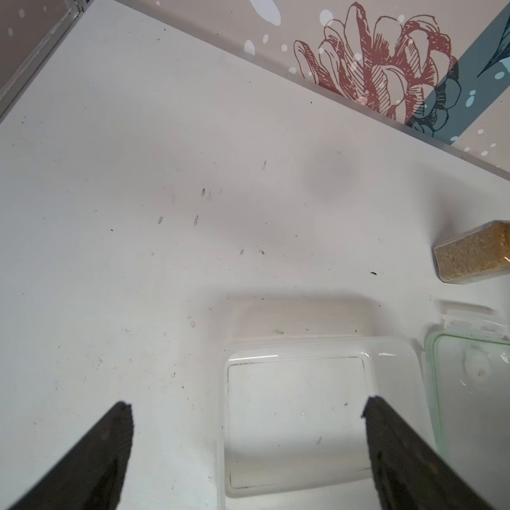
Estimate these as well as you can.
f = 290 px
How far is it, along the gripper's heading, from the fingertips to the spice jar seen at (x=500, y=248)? That'd be 21.0 centimetres.
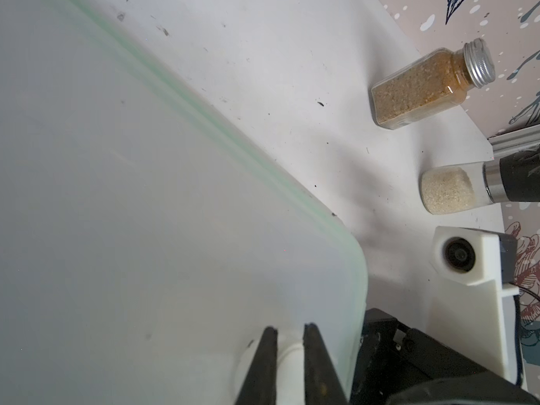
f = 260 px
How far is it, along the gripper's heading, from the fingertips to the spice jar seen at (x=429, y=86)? That'd be 22.4 centimetres.
